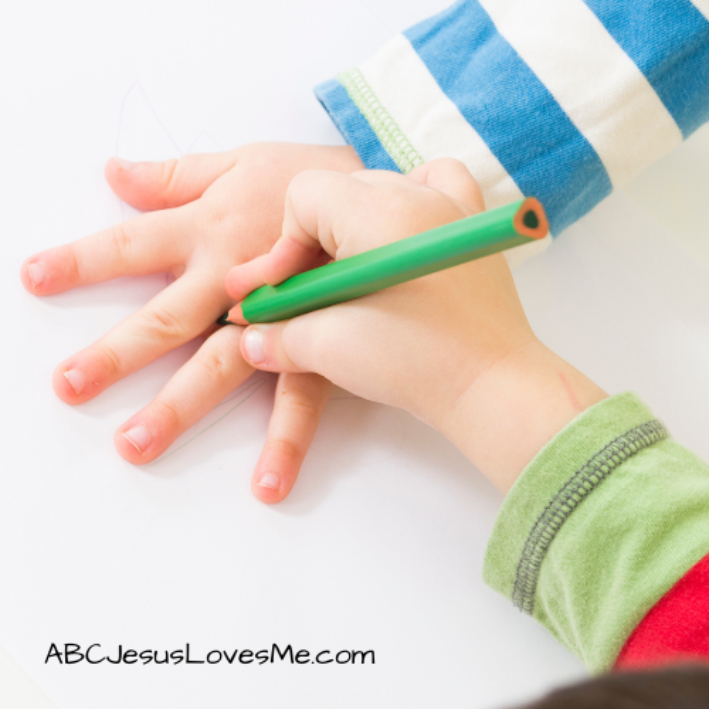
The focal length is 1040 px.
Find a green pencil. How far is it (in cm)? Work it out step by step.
Location: (397, 263)
Opposite edges: (221, 319), (545, 214)
Size in the image = √((545 - 221)² + (319 - 214)²) = 341 px
Physical size ≈ 10.0 cm
Distance from the camera = focal length × physical size / size in the image = 1040 × 10.0 / 341 = 30.5 cm
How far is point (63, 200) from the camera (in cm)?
39.8
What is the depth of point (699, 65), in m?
0.423
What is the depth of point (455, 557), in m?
0.381
